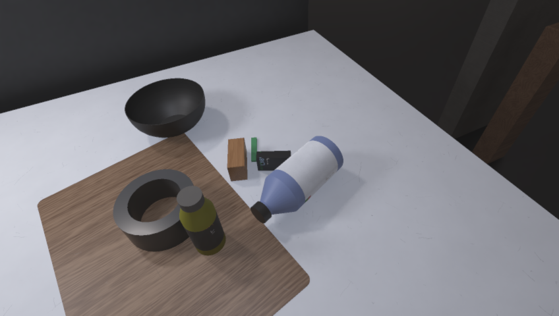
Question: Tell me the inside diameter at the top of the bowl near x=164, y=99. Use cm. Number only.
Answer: 14.6

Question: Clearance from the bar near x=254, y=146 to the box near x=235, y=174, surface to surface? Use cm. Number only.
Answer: 0.8

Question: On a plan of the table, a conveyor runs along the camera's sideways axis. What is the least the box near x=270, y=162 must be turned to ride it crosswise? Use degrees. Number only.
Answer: 85

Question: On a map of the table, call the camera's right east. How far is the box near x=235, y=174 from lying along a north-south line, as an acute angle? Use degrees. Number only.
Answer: 2

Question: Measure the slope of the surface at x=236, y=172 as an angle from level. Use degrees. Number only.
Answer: 90

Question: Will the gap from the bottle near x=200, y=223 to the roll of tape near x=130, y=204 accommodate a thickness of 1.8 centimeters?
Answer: Nope.

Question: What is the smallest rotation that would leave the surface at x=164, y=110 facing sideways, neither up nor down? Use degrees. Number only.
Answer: 52

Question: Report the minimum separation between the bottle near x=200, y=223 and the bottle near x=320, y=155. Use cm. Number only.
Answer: 4.5

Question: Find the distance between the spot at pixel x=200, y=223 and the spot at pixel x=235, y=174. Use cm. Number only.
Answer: 14.5

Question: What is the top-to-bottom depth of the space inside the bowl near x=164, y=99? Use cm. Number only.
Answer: 6.3

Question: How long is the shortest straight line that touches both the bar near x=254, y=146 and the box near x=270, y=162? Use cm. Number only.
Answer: 0.7

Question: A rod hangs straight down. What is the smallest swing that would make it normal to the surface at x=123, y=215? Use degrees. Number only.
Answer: 0

